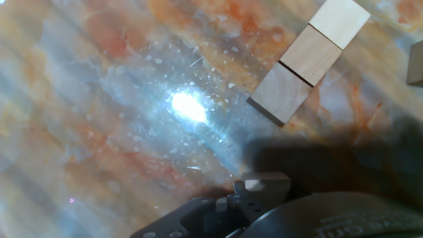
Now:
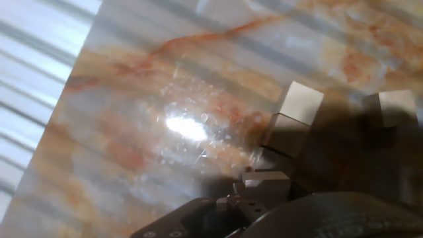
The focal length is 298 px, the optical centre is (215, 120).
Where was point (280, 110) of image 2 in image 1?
[310, 21]
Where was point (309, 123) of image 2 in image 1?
[342, 46]
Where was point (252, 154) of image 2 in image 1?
[259, 77]
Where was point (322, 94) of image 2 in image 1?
[368, 14]
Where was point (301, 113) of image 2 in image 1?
[336, 31]
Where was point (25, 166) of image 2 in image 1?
out of view
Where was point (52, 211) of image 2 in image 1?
[2, 79]
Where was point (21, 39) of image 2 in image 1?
out of view
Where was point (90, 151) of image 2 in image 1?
[65, 20]
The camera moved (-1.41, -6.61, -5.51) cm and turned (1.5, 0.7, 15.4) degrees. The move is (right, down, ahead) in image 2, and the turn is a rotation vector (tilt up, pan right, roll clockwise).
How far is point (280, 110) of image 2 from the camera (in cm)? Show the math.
In image 1: (310, 21)
Lens distortion: small
With the camera's turn undone = (310, 21) rotated by (-1.5, -0.7, -15.4) degrees = (277, 9)
Parallax in y = 9 − 110 = -101 px
Pixels from centre = 9 − 120 = -111 px
Depth = (focal length × move down − pixels from centre × move ahead) ÷ parallax = (298 × (-6.61) − (-111) × (-5.51)) ÷ (-101) = (-1969.78 − 611.61) ÷ (-101) = -2581.39 ÷ (-101) = 25.6 cm
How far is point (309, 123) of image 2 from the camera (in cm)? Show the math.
In image 1: (342, 46)
Lens distortion: small
With the camera's turn undone = (342, 46) rotated by (-1.5, -0.7, -15.4) degrees = (314, 24)
Parallax in y = 24 − 123 = -99 px
Pixels from centre = 24 − 120 = -96 px
Depth = (focal length × move down − pixels from centre × move ahead) ÷ parallax = (298 × (-6.61) − (-96) × (-5.51)) ÷ (-99) = (-1969.78 − 528.96) ÷ (-99) = -2498.74 ÷ (-99) = 25.2 cm
